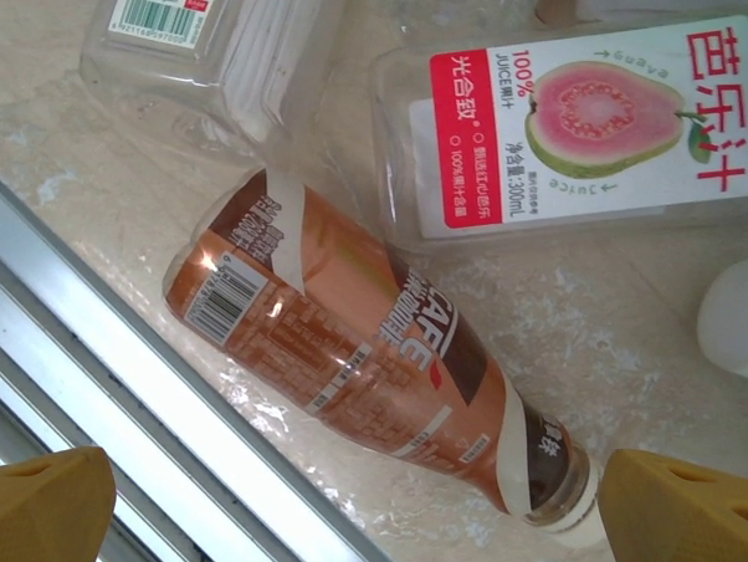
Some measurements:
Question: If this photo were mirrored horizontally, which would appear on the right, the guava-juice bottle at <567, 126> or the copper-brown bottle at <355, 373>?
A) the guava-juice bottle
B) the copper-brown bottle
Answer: B

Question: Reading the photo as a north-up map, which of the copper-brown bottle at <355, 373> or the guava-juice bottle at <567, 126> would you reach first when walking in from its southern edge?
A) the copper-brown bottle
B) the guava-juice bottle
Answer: A

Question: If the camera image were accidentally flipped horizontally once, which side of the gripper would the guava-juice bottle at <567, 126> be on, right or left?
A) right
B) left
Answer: B

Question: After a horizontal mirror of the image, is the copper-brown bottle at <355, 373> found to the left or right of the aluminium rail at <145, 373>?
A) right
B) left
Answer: B

